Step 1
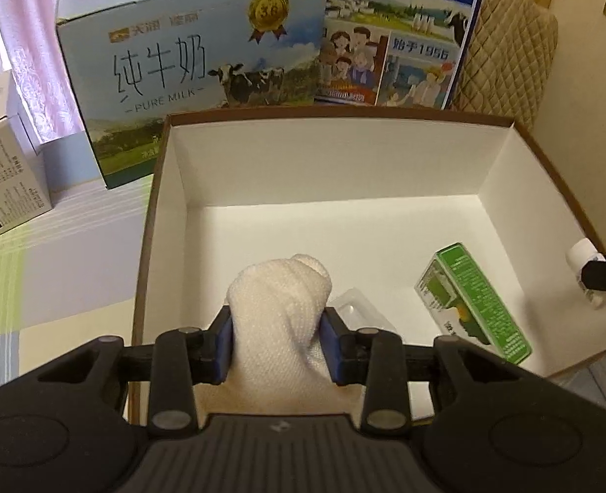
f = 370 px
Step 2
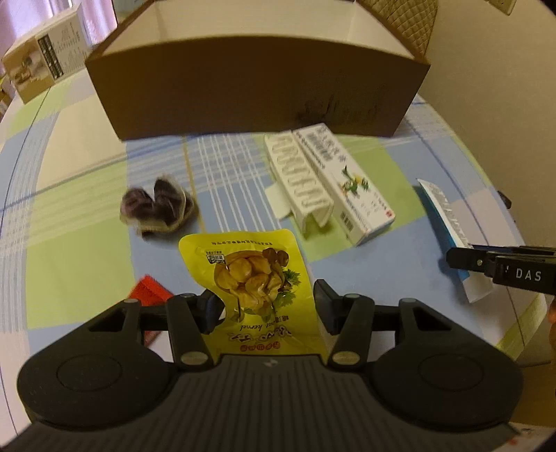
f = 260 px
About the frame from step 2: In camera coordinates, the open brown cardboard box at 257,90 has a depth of 22.8cm.
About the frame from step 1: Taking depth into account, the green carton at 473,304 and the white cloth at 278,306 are 19.3cm apart.
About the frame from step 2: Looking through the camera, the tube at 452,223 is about 21.1cm away.
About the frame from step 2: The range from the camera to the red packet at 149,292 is 18.8cm.
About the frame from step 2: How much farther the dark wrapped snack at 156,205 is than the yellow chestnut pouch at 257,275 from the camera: 4.4cm.
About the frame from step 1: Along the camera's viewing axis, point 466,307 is 26.6cm out.
